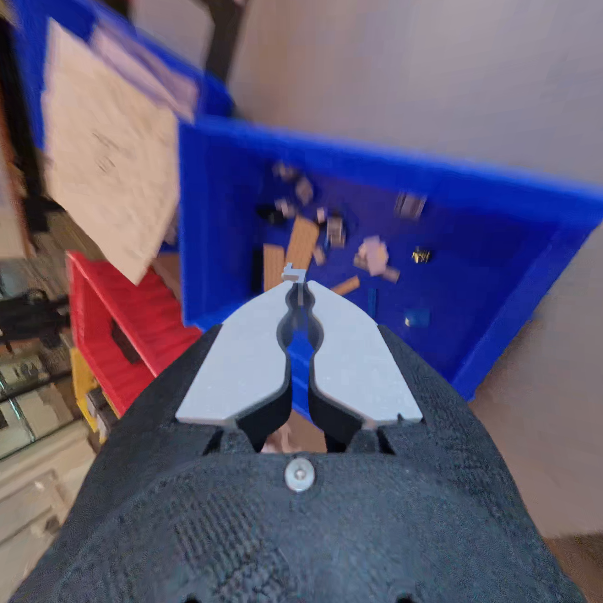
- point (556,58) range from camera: 0.157 metres
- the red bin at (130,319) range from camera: 0.378 metres
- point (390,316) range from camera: 0.265 metres
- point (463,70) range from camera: 0.182 metres
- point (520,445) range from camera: 0.234 metres
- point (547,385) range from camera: 0.210 metres
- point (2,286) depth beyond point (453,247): 3.782 metres
